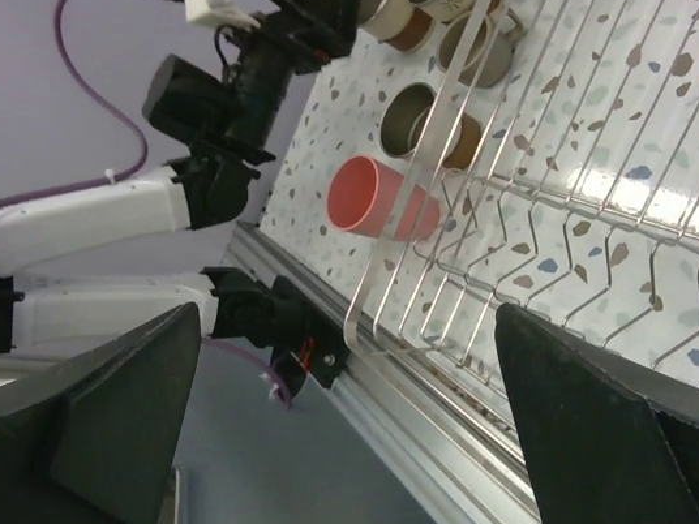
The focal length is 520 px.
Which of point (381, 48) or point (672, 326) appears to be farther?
point (381, 48)

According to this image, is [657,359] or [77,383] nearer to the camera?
[77,383]

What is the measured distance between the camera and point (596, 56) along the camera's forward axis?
44.4 cm

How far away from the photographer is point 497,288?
1.568 ft

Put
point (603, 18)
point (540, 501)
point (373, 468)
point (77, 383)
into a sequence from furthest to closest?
point (373, 468) → point (603, 18) → point (540, 501) → point (77, 383)

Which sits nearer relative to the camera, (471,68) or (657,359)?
(657,359)

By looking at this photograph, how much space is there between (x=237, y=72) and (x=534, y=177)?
299 millimetres

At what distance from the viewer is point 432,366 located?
1.699 feet

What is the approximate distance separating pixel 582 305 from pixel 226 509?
59.1cm

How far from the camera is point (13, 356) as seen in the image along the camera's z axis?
0.782m

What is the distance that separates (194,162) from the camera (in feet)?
1.618

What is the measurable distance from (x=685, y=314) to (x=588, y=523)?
0.327 metres

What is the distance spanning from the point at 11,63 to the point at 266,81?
388 mm

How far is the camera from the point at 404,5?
0.577m

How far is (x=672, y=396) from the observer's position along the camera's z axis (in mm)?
78

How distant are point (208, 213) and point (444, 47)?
0.967 ft

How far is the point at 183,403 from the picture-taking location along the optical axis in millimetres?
135

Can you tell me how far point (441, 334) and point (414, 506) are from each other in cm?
16.7

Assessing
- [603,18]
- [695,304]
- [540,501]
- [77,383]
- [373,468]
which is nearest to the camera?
[77,383]

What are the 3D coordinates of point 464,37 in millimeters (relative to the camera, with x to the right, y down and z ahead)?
(96, -188, 422)

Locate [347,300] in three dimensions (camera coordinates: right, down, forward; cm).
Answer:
(-0.2, 4.7, 63.9)

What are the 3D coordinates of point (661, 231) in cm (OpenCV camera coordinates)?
(23.3, -2.3, 37.7)

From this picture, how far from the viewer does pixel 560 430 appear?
0.103 metres
